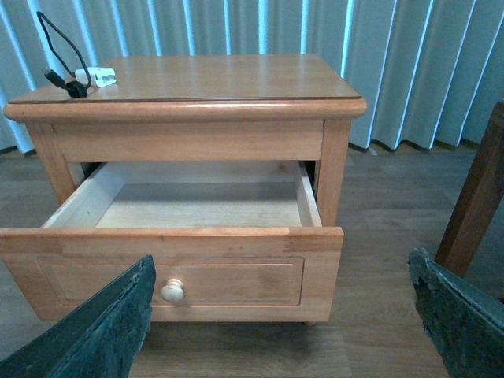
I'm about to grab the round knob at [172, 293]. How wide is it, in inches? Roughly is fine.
Approx. 1 in.

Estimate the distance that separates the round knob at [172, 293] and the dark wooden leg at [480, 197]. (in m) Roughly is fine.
Approx. 0.53 m.

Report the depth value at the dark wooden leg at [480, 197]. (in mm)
Approx. 536 mm.

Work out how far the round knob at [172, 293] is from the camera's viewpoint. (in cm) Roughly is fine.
Approx. 33 cm.

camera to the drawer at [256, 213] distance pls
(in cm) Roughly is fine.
Approx. 52 cm.

